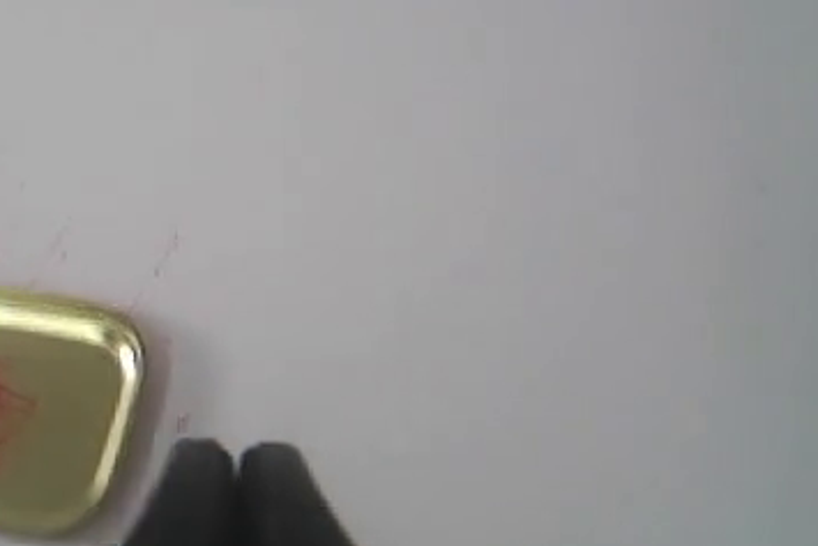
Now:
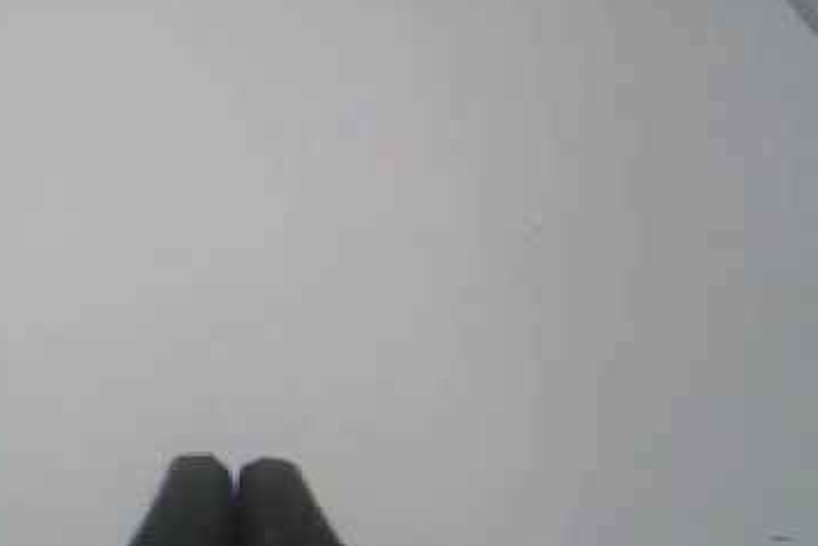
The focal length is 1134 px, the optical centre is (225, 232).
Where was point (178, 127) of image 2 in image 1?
[385, 52]
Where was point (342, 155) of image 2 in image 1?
[560, 87]
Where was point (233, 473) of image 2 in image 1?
on the gripper
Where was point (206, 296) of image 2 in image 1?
[429, 292]
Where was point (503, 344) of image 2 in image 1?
[728, 353]
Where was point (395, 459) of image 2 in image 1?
[619, 498]
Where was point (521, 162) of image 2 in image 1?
[758, 91]
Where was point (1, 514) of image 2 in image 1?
out of view
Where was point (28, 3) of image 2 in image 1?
out of view
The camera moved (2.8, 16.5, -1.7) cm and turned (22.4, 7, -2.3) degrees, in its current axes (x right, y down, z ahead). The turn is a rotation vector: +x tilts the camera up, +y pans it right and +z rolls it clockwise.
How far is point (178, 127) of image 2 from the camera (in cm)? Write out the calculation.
In image 1: (385, 52)
Lens distortion: small
Without the rotation = (385, 52) rotated by (-22.4, -7, 2.3) degrees = (243, 506)
Disparity in y = 506 − 127 = 379 px
Pixels from centre = 506 − 232 = 274 px
Depth = (focal length × move down − pixels from centre × move ahead) / disparity = (1134 × 16.5 − 274 × (-1.7)) / 379 = (18711 − (-465.8)) / 379 = 19176.8 / 379 = 50.6 cm
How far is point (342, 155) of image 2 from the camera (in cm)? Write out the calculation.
In image 1: (560, 87)
Lens distortion: small
Without the rotation = (560, 87) rotated by (-22.4, -7, 2.3) degrees = (416, 548)
Disparity in y = 548 − 155 = 393 px
Pixels from centre = 548 − 232 = 316 px
Depth = (focal length × move down − pixels from centre × move ahead) / disparity = (1134 × 16.5 − 316 × (-1.7)) / 393 = (18711 − (-537.2)) / 393 = 19248.2 / 393 = 49.0 cm
